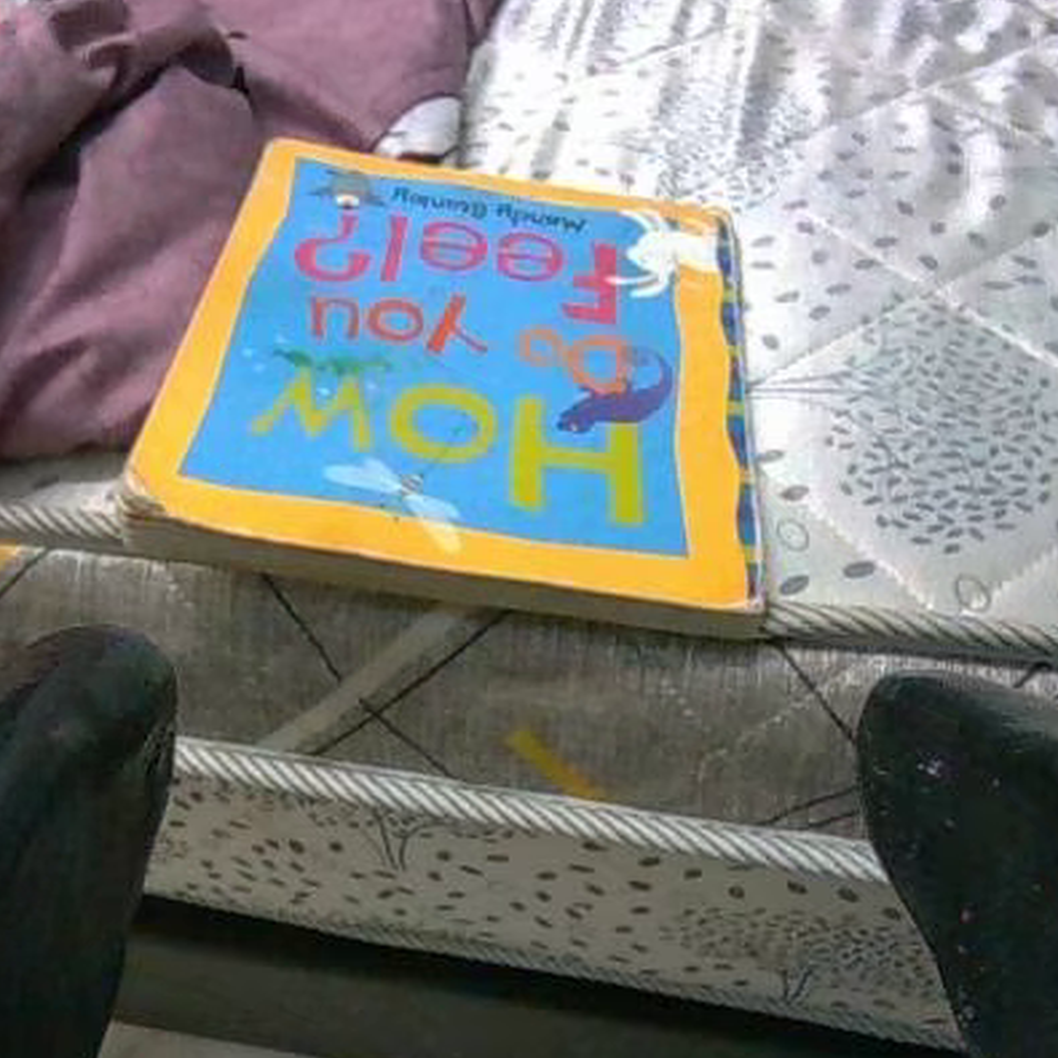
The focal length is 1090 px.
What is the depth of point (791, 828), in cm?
30.3
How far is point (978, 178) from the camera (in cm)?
39.6
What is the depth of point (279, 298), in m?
0.332
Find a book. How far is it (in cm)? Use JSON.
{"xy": [462, 381], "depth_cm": 31.8}
